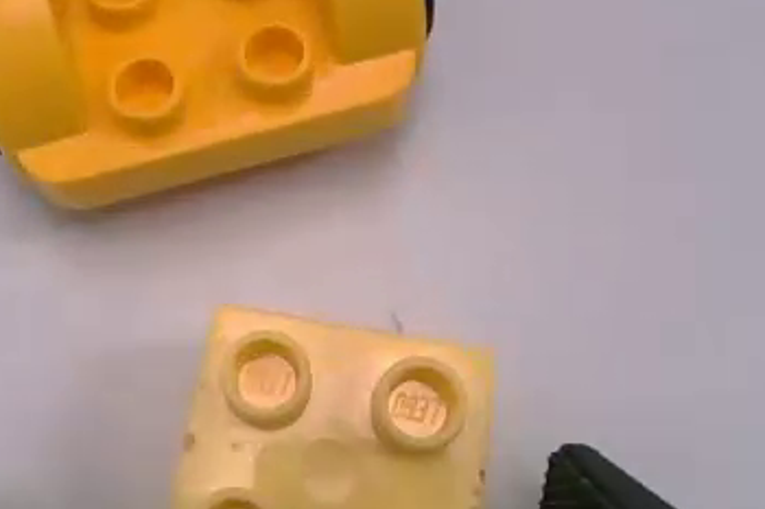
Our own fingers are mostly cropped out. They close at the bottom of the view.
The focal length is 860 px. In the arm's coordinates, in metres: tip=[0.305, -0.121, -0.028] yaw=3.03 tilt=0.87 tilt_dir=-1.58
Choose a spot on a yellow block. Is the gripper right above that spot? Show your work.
Yellow block: at (333, 477)
Spot straight below the gripper: (263, 499)
Error right in the picture ≈ 0.008 m
Error up in the picture ≈ 0.001 m
Picture right, in the arm's axes = (cos(yaw), sin(yaw)) = (cos(3.03), sin(3.03)) = (-0.994, 0.111)
Picture up, in the arm's axes = (-sin(yaw), cos(yaw)) = (-0.111, -0.994)
Move = error right × picture right + error up × picture up = 0.008 × (-0.994, 0.111) + 0.001 × (-0.111, -0.994) = (-0.008, 0.000) m
Goal = tip + move = (0.305, -0.121) + (-0.008, 0.000) = (0.297, -0.121) m
Length of the move = √((-0.008)² + 0.000²) = 0.008 m
Lined up (within 0.02 m)? 0.008 < 0.02, so yes
